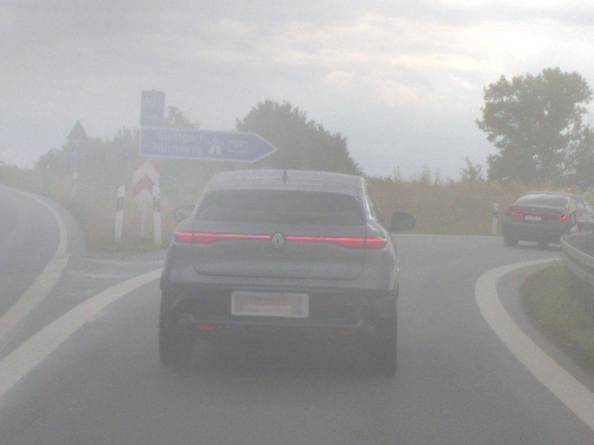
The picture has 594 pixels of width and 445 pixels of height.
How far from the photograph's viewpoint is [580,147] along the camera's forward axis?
36.3 m

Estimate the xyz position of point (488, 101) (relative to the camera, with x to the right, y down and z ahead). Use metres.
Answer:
(3.45, -2.17, 36.46)

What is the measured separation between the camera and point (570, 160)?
3635cm

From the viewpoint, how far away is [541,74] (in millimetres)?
36349

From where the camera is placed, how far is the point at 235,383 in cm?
1375

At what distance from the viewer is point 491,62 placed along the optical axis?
1438 inches

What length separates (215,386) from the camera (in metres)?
13.8

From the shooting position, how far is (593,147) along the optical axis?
119 feet

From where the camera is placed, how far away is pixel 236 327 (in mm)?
13815

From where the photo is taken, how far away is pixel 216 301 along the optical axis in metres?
13.9
